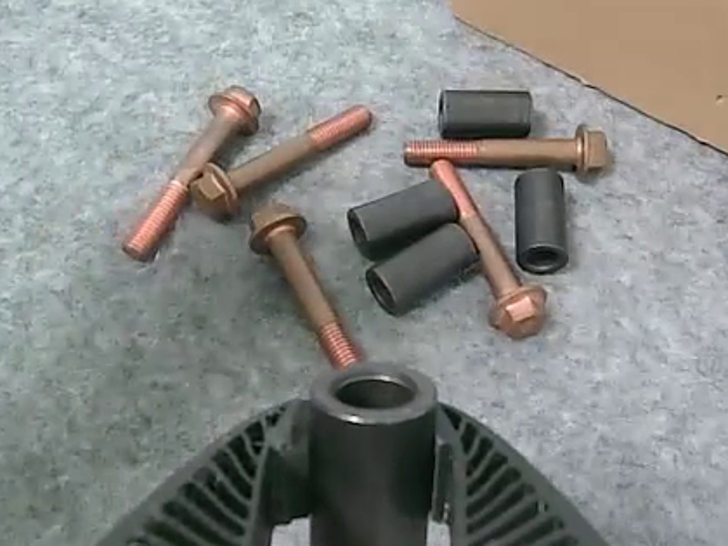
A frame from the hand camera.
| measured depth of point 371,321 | 26.2 centimetres |
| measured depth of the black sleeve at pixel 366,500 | 11.9 centimetres |
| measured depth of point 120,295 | 26.6 centimetres |
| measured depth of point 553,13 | 29.7 centimetres |
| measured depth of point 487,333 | 25.9 centimetres |
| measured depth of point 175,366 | 25.3 centimetres |
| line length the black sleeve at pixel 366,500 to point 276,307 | 15.0 centimetres |
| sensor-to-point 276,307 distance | 26.4 centimetres |
